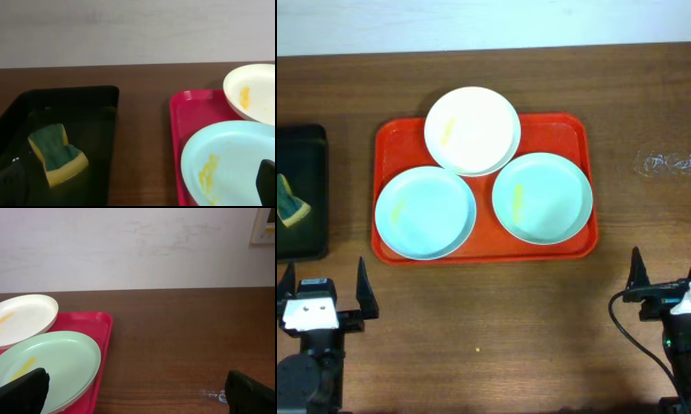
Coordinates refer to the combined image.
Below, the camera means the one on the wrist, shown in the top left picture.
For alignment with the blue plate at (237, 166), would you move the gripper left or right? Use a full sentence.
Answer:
From the hand's current position, the blue plate at (237, 166) is to the right.
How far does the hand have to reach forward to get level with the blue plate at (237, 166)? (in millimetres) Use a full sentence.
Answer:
The fingertips would come level with the blue plate at (237, 166) after a forward move of 162 millimeters.
